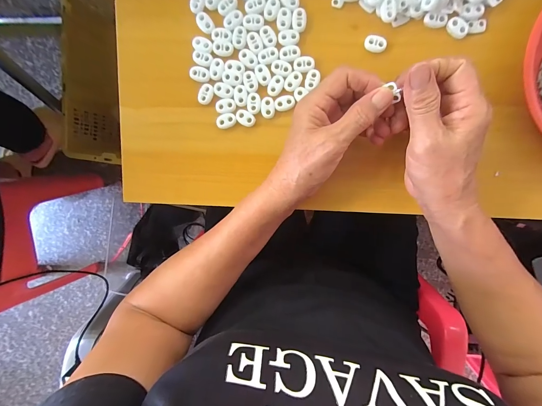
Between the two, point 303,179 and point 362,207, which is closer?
point 303,179

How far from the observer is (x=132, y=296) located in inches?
11.16

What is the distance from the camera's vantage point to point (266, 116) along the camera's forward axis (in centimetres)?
28.8

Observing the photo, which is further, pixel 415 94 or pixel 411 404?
pixel 415 94

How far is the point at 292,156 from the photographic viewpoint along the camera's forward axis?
23.8 cm

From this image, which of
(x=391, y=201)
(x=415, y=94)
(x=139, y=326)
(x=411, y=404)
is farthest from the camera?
(x=391, y=201)

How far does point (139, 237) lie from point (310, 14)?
0.791m

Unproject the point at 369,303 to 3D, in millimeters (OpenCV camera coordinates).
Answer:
(117, 119, 312)

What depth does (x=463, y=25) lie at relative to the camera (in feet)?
0.864

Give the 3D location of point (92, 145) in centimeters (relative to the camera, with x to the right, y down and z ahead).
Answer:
(-47.3, -15.2, 68.0)

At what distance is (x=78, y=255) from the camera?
881mm

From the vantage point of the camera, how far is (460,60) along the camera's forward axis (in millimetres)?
200

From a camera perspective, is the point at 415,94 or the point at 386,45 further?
the point at 386,45

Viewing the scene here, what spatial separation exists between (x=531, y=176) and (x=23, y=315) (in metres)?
1.404

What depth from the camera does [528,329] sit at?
24.2 centimetres

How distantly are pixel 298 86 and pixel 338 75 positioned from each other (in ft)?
0.238

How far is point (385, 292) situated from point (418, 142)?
0.778 ft

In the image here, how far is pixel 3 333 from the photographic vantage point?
947mm

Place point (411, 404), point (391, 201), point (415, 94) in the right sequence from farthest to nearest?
point (391, 201)
point (415, 94)
point (411, 404)

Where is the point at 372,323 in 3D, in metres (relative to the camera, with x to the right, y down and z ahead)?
(0.101, 0.120, 0.264)

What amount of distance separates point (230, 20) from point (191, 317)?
32.0 centimetres

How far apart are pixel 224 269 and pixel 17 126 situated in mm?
683

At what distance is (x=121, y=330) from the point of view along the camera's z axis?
9.98 inches
